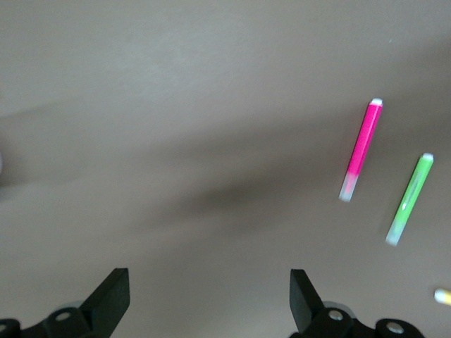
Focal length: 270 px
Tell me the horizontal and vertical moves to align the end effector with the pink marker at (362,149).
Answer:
right by 17.6 cm; up by 7.5 cm
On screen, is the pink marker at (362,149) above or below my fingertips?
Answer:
above
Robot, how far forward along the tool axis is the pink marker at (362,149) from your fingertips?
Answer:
approx. 17.7 cm
